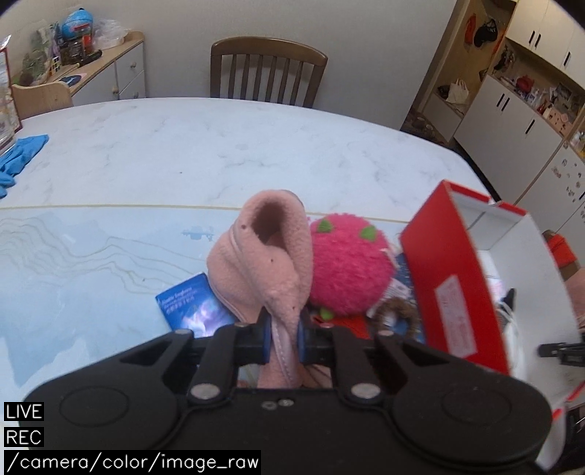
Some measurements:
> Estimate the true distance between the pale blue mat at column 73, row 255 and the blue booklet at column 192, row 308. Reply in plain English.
Around 16.6 centimeters.
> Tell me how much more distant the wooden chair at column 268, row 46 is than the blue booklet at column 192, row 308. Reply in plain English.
The gap is 59.3 centimeters.
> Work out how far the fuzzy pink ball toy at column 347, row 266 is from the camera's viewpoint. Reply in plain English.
About 21.2 centimeters from the camera.
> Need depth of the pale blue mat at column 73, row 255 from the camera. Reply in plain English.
That's 23.3 centimeters.
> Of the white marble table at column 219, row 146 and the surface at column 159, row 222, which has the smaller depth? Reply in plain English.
The surface at column 159, row 222 is the nearer one.
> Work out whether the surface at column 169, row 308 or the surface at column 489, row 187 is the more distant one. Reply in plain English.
I'd go with the surface at column 489, row 187.
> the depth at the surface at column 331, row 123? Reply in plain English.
Estimated at 47.9 centimeters.
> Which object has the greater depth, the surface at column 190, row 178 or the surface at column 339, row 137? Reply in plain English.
It would be the surface at column 339, row 137.
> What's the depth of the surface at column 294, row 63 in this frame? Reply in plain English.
The surface at column 294, row 63 sits about 88.7 centimeters away.
